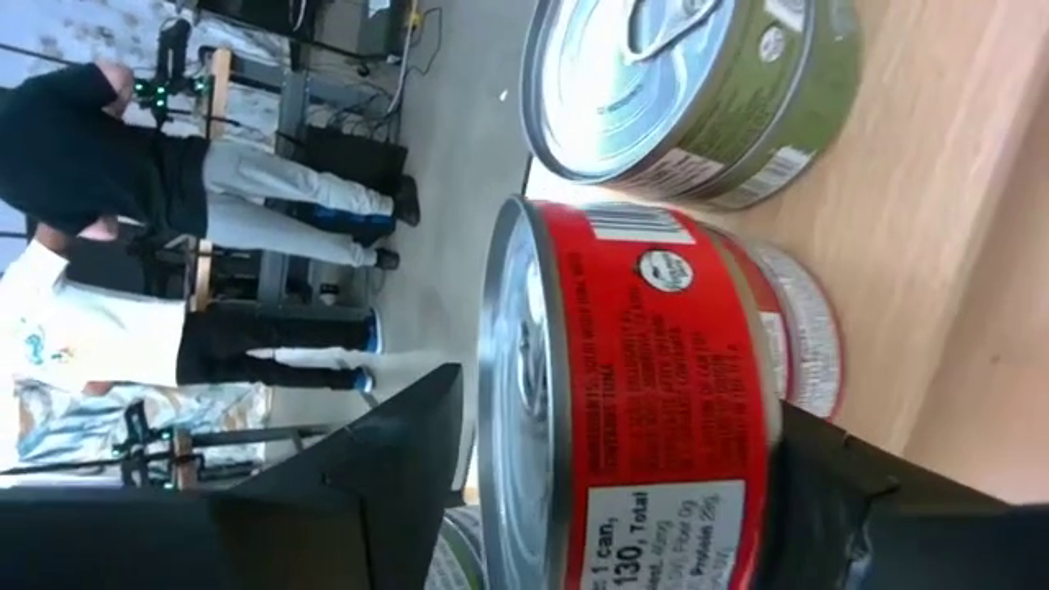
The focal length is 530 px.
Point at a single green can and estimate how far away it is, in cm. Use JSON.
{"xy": [697, 89], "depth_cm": 12.5}
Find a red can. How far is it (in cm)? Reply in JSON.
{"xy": [631, 412], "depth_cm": 7.7}
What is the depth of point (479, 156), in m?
2.073
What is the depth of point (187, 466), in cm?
268.1
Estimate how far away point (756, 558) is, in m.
0.080
